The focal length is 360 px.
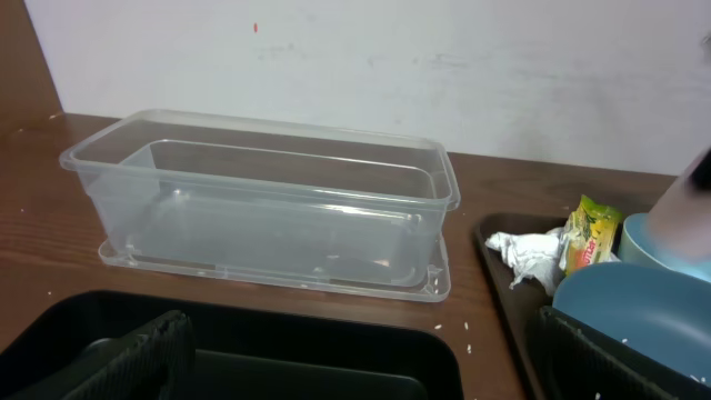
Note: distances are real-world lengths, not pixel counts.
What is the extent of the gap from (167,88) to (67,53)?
0.530 ft

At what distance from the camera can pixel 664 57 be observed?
1.723ft

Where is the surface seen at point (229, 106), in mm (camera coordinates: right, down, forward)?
(-215, -159, 602)

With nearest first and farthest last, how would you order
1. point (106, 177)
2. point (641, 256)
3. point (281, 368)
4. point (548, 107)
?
point (281, 368), point (106, 177), point (641, 256), point (548, 107)

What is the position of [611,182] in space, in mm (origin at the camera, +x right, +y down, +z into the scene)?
(403, -29, 567)

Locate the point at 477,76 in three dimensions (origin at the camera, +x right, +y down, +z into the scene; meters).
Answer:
(0.184, -0.193, 0.555)

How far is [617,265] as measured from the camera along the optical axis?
30.9 cm

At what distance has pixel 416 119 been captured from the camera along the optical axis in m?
0.596

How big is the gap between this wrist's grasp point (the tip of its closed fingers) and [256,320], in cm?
17.6

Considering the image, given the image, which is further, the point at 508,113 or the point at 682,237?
the point at 508,113

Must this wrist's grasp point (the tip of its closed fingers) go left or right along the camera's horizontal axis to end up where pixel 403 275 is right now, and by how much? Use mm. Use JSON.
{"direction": "right", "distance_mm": 43}

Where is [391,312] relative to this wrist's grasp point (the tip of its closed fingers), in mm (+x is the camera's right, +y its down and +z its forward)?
(30, 63, 216)

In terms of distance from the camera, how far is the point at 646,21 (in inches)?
19.87

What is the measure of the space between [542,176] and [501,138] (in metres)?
0.091

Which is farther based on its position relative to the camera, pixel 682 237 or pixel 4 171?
pixel 4 171

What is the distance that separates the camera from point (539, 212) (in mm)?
472

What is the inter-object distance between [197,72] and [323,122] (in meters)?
0.217

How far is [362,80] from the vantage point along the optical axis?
56.9 cm

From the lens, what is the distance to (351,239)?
30.8 centimetres

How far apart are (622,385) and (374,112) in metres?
0.562

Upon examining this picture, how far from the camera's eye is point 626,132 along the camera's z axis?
1.923ft

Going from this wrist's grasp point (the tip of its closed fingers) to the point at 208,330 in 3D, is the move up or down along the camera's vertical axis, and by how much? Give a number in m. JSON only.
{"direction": "down", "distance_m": 0.059}

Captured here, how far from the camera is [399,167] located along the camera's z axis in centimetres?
38.3

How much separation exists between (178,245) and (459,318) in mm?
260

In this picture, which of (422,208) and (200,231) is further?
(200,231)

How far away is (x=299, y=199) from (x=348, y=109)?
34.6 centimetres

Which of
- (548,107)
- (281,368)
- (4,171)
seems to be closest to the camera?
(281,368)
